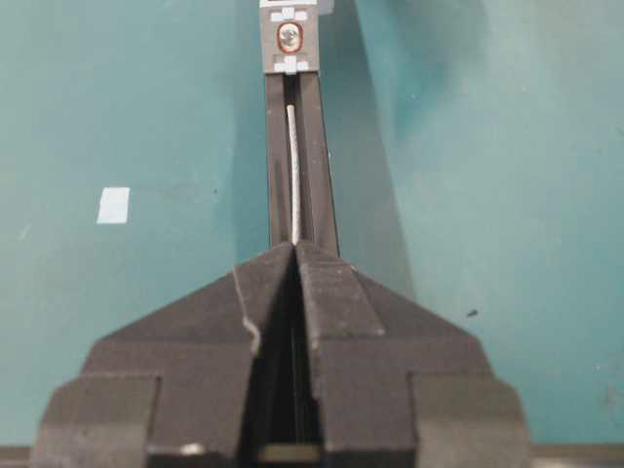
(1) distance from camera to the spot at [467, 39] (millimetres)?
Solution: Roughly 290 millimetres.
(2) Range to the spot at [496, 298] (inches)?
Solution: Its depth is about 8.3 inches.
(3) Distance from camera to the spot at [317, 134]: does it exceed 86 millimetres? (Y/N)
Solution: Y
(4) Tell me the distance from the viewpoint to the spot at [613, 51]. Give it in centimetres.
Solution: I'd say 28.6 centimetres.
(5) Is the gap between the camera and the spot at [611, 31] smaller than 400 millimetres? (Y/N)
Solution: Y
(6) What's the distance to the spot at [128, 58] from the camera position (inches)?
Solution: Somewhere near 11.1 inches.
